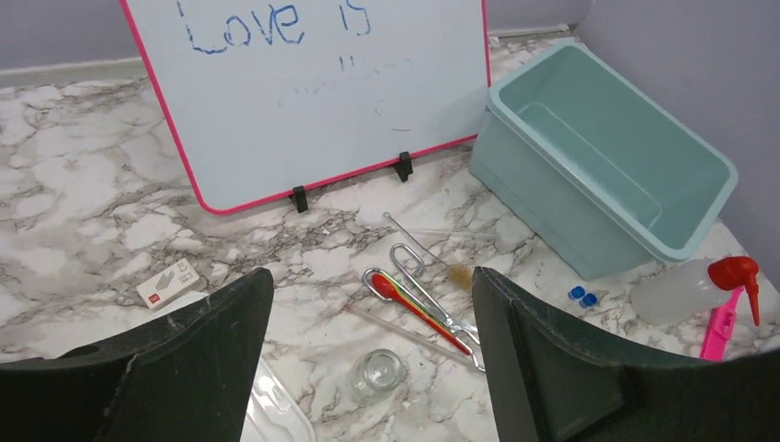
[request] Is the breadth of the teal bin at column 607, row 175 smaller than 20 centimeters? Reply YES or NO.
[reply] NO.
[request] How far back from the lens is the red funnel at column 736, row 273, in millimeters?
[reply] 427 millimeters.
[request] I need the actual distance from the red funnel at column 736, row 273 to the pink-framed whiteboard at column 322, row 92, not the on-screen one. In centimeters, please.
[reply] 50.4 centimeters.
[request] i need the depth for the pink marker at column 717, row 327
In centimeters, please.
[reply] 55.0 centimeters.
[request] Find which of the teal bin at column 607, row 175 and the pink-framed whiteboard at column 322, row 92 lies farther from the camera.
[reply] The teal bin.
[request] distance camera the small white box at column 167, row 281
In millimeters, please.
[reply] 420 millimeters.
